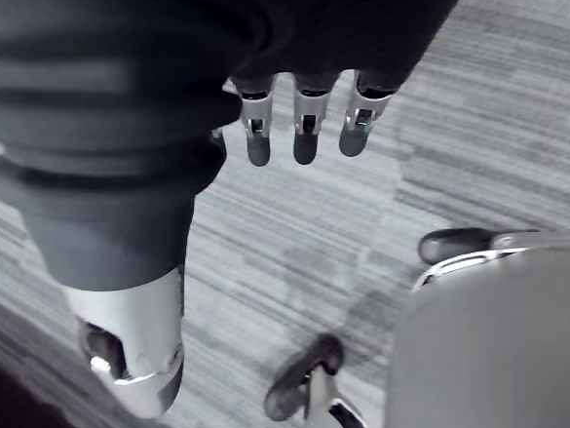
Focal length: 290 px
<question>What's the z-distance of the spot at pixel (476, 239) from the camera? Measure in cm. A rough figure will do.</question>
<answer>Close to 50 centimetres.</answer>
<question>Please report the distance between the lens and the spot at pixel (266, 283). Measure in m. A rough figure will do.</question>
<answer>I'd estimate 0.60 metres.</answer>
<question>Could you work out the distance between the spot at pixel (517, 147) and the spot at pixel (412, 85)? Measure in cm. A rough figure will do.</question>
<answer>About 20 centimetres apart.</answer>
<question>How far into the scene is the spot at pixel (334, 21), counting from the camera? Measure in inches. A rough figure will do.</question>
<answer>It's 3 inches away.</answer>
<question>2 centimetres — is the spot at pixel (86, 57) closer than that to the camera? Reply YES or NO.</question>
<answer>NO</answer>
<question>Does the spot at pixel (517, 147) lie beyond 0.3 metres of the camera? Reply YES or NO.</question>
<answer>YES</answer>
